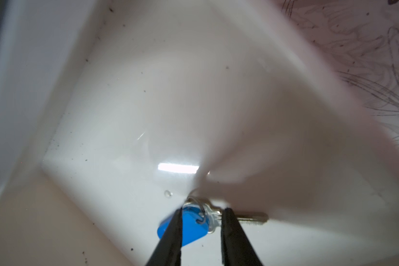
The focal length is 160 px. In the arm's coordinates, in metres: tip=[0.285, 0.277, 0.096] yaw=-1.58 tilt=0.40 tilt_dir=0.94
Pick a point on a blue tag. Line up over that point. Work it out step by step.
Blue tag: pixel (191, 225)
Where the gripper would land: (210, 206)
Error right in the image ~ -0.011 m
Error up in the image ~ -0.014 m
Image right, in the arm's axes = (cos(yaw), sin(yaw)) = (cos(-1.58), sin(-1.58)) = (-0.009, -1.000)
Image up, in the arm's axes = (-sin(yaw), cos(yaw)) = (1.000, -0.009)
Move = error right * image right + error up * image up = -0.011 * (-0.009, -1.000) + (-0.014) * (1.000, -0.009) = (-0.014, 0.011) m
Target = tip + move = (0.285, 0.277) + (-0.014, 0.011) = (0.271, 0.288) m
Distance to move = sqrt((-0.014)**2 + 0.011**2) = 0.018 m
Lined up already (within 0.02 m)? 0.018 < 0.02, so yes
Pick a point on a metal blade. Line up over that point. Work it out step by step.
Metal blade: pixel (251, 218)
Where the gripper would land: (210, 206)
Error right in the image ~ 0.026 m
Error up in the image ~ -0.003 m
Image right, in the arm's axes = (cos(yaw), sin(yaw)) = (cos(-1.58), sin(-1.58)) = (-0.009, -1.000)
Image up, in the arm's axes = (-sin(yaw), cos(yaw)) = (1.000, -0.009)
Move = error right * image right + error up * image up = 0.026 * (-0.009, -1.000) + (-0.003) * (1.000, -0.009) = (-0.003, -0.026) m
Target = tip + move = (0.285, 0.277) + (-0.003, -0.026) = (0.282, 0.251) m
Distance to move = sqrt((-0.003)**2 + (-0.026)**2) = 0.026 m
Lined up already (within 0.02 m)? 0.026 >= 0.02, so no
